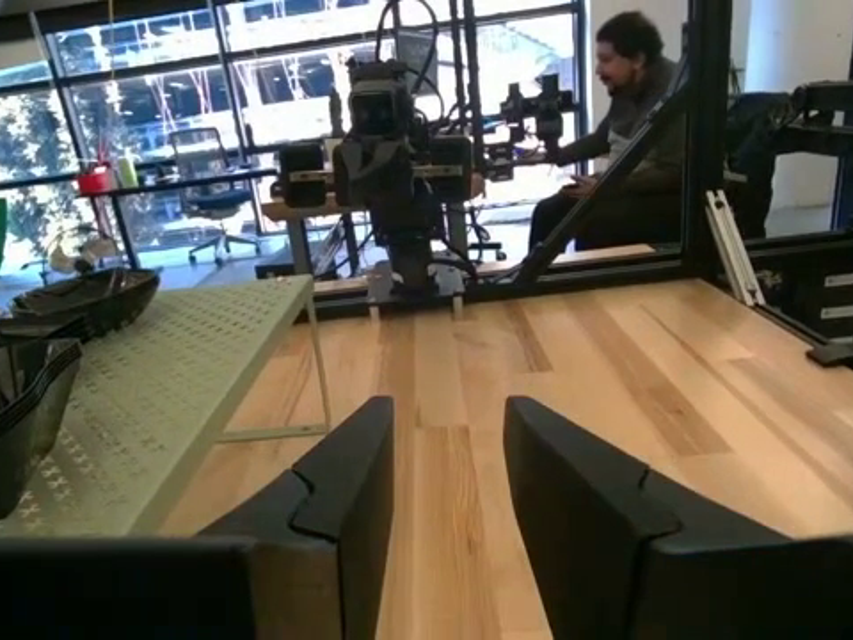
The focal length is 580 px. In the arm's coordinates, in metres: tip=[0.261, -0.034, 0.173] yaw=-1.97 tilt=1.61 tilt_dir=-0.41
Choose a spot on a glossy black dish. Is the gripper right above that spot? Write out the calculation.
Glossy black dish: at (109, 294)
Where the gripper would land: below the picture
Gap right in the picture ≈ -0.200 m
Gap up in the picture ≈ 0.252 m
Picture right, in the arm's axes = (cos(yaw), sin(yaw)) = (cos(-1.97), sin(-1.97)) = (-0.389, -0.921)
Picture up, in the arm's axes = (-sin(yaw), cos(yaw)) = (0.921, -0.389)
Move = gap right · picture right + gap up · picture up = -0.200 · (-0.389, -0.921) + 0.252 · (0.921, -0.389) = (0.310, 0.086) m
New position = tip + move = (0.261, -0.034) + (0.310, 0.086) = (0.571, 0.052) m
Distance to move = √(0.310² + 0.086²) = 0.322 m
Lined up (within 0.02 m)? 0.322 ≥ 0.02, so no
